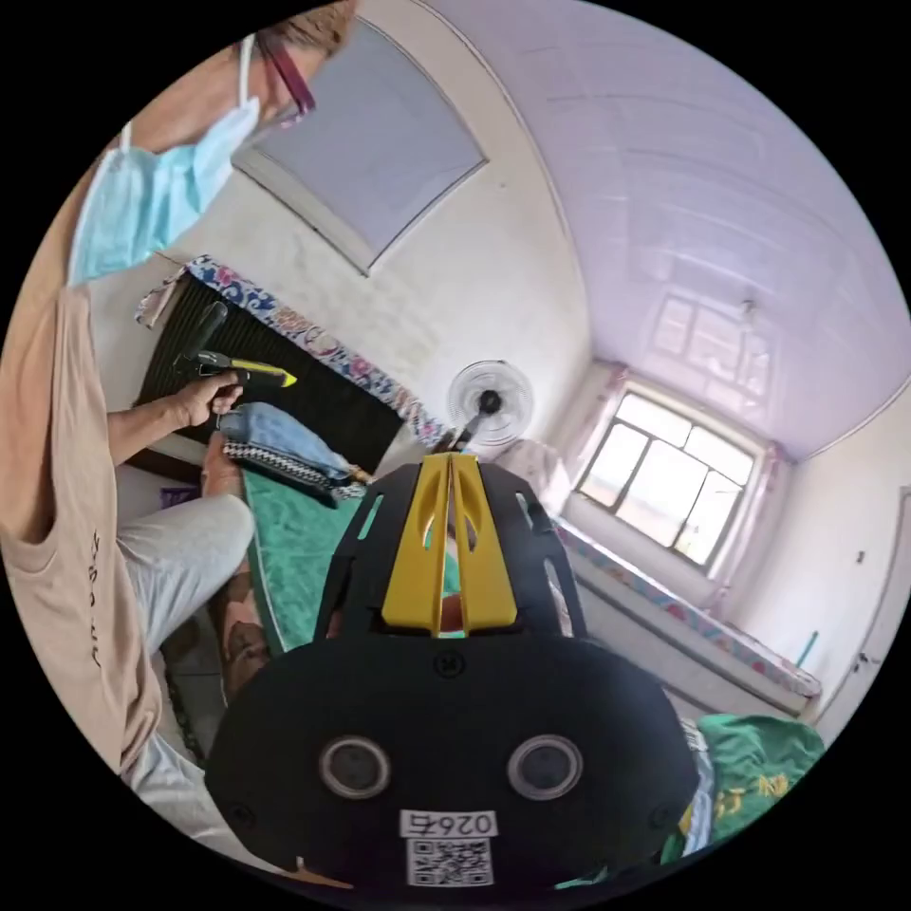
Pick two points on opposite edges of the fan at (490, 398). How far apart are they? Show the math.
Real size ≈ 67.9 cm
Opposite edges: (487, 361), (494, 445)
Size in the image = √((494 - 487)² + (445 - 361)²) = 84 px
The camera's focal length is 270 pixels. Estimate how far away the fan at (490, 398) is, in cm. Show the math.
Depth = focal length · real size / size in the image = 270 · 67.9 / 84 = 218.2 cm
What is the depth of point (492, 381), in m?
2.054
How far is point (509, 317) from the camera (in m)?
2.900
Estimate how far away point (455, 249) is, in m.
2.083
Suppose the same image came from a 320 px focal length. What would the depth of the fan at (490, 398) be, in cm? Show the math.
Depth = focal length · real size / size in the image = 320 · 67.9 / 84 = 258.7 cm
